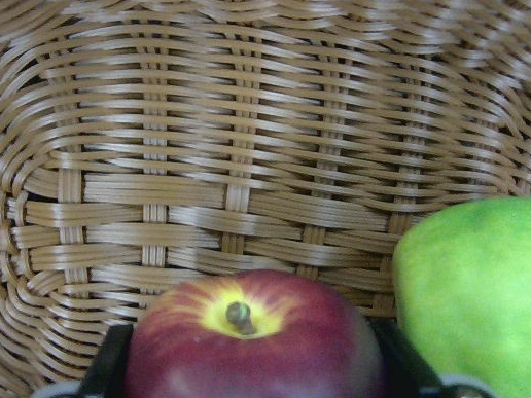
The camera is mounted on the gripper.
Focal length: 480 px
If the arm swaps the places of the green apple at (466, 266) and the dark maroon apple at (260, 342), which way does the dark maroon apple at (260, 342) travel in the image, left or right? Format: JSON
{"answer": "right"}
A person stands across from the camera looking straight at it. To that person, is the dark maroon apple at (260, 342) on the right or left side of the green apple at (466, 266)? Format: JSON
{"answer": "right"}
